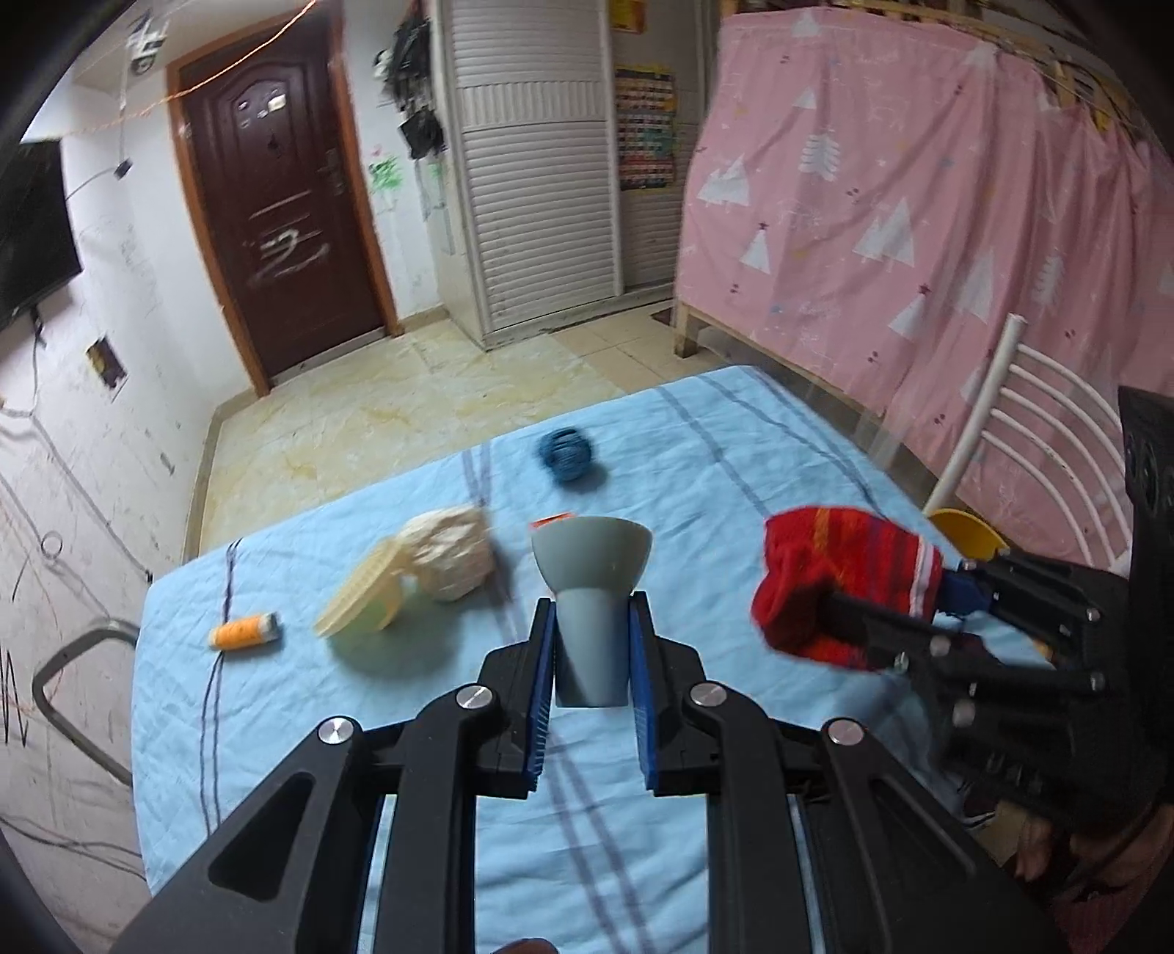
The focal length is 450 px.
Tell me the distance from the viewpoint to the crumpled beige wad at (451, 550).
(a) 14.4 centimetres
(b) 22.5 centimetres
(b)
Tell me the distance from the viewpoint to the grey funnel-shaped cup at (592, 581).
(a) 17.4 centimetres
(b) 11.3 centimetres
(b)
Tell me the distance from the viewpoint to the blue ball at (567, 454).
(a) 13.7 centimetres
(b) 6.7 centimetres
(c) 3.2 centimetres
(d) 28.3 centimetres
(d)
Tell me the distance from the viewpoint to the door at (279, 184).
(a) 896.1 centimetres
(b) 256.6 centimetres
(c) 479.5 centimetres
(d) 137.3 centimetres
(d)
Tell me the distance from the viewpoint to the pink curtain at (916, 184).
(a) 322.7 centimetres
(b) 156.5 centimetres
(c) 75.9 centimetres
(c)
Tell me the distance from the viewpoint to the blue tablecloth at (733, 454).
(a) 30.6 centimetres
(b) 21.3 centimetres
(a)
